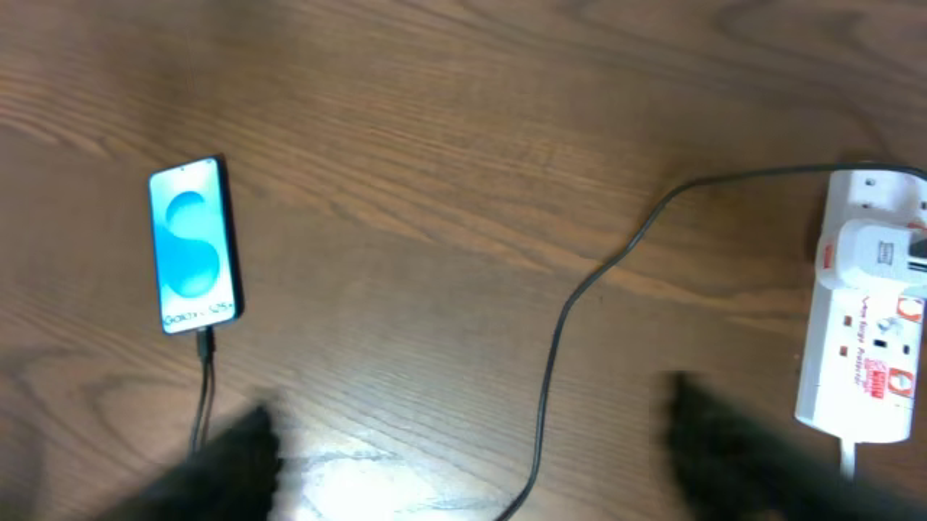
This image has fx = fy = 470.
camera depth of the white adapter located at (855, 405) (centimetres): 32.6
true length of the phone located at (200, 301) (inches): 6.1
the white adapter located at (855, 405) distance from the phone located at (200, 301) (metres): 0.521
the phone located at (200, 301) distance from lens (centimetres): 41.9
